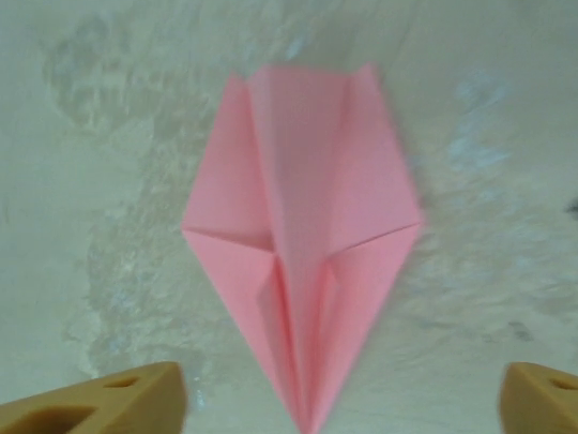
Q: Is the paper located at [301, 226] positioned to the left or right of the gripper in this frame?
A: Left!
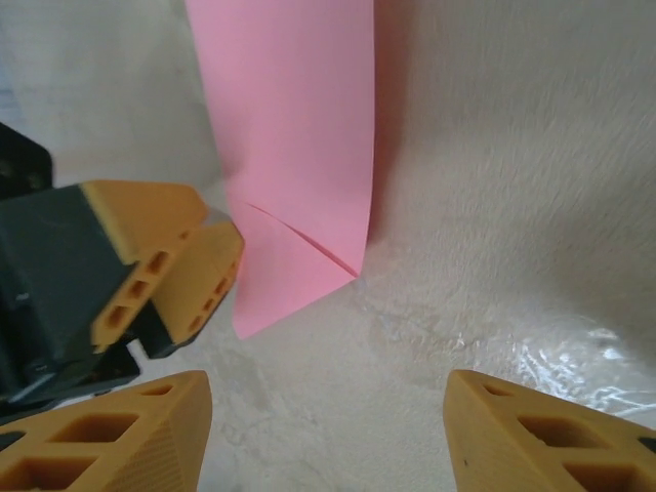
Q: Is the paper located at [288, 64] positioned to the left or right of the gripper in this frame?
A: Left!
